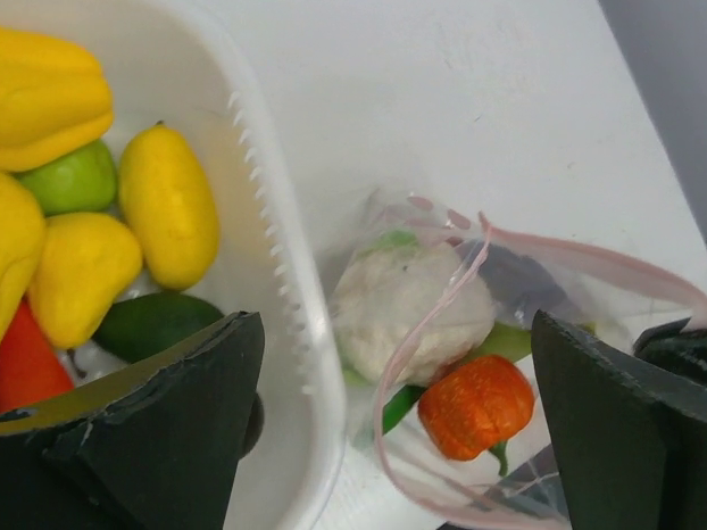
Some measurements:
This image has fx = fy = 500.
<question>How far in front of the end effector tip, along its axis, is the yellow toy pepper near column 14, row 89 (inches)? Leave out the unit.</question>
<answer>5.8</answer>
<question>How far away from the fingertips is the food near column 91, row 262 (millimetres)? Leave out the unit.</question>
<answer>246</answer>
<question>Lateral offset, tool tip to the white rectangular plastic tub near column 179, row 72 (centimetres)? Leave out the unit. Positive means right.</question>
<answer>-14.0</answer>
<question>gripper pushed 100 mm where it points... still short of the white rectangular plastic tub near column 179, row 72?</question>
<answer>yes</answer>
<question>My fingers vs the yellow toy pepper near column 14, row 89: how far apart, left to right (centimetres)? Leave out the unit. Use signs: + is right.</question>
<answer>-20.0</answer>
